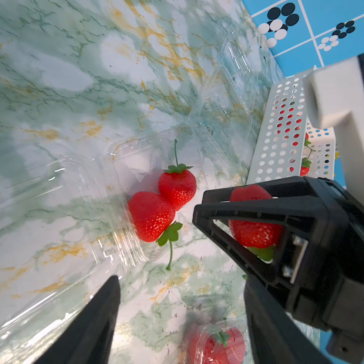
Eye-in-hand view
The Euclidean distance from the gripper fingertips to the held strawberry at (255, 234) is 2.5 inches.
